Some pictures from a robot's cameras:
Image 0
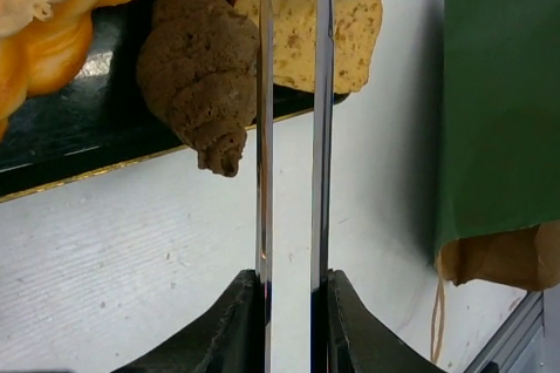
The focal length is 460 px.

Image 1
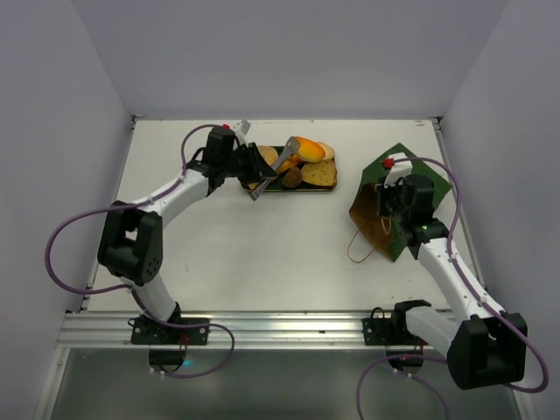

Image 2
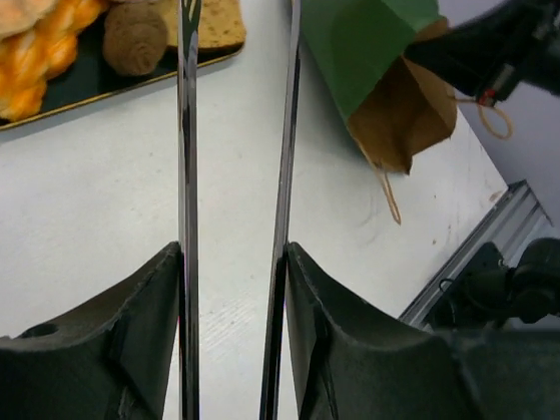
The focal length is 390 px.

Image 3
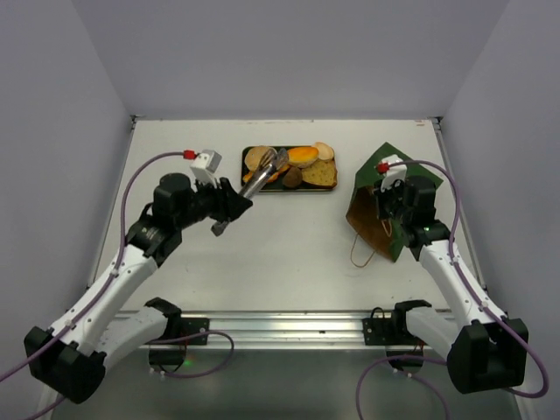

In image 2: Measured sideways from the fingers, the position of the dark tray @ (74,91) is 16.9 cm to the left.
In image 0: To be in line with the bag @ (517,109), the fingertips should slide 15.1 cm to the right.
